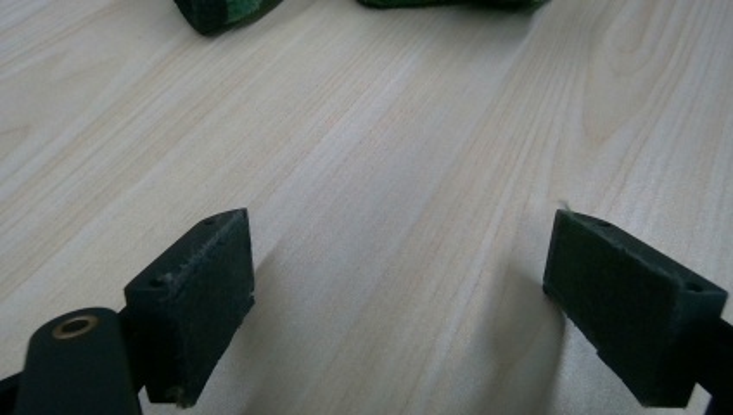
1. Find the depth of pixel [111, 258]. Round it.
About 0.11 metres
2. Find the depth of pixel [552, 357]. Round it.
About 0.10 metres
3. Find the depth of pixel [524, 118]. Round it.
About 0.13 metres
4. Find the depth of pixel [498, 268]. Round it.
About 0.11 metres
5. Find the depth of pixel [638, 153]. Round it.
About 0.12 metres
